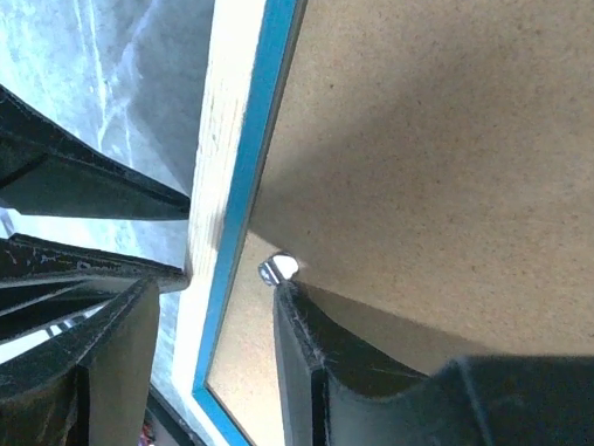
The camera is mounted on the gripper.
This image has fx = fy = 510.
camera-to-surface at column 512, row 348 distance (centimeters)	10
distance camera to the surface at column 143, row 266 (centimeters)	16
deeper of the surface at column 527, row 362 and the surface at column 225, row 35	surface at column 225, row 35
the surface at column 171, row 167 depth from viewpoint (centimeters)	20
